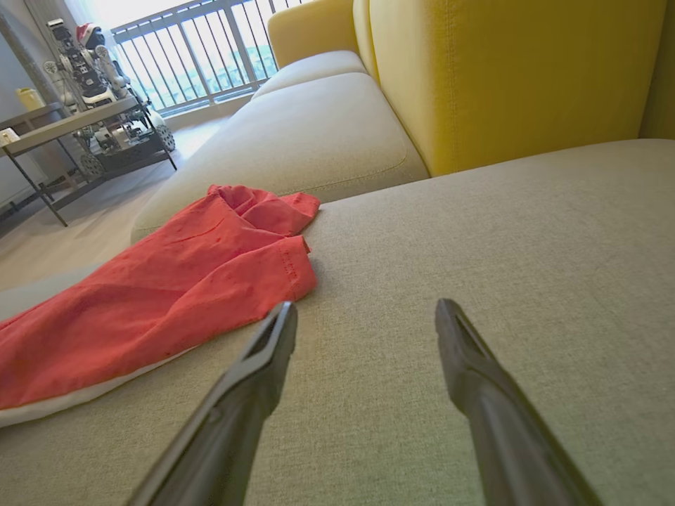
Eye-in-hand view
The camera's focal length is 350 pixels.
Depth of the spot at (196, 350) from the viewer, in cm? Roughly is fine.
24 cm
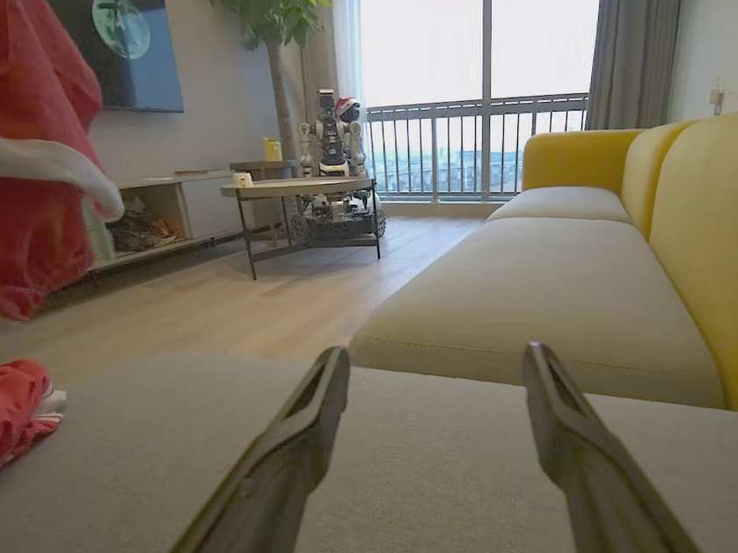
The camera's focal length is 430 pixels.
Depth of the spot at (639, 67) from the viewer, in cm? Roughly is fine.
254 cm
